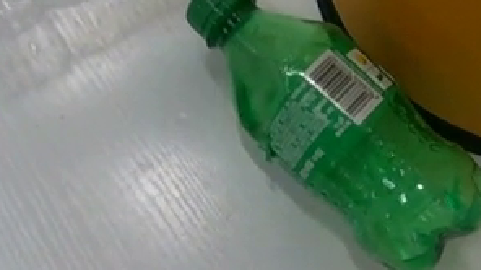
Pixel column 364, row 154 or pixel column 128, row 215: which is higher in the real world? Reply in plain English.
It's pixel column 364, row 154.

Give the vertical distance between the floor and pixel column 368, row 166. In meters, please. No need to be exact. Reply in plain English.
Its height is 0.05 metres.

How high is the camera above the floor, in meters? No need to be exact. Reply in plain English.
It's 0.31 metres up.

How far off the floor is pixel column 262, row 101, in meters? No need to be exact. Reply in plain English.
Its height is 0.04 metres.

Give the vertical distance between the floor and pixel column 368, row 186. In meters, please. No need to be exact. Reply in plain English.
It's 0.05 metres up.

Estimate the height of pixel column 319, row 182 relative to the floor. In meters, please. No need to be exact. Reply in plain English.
Its height is 0.04 metres.

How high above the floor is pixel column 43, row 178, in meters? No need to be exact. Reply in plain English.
It's 0.00 metres up.

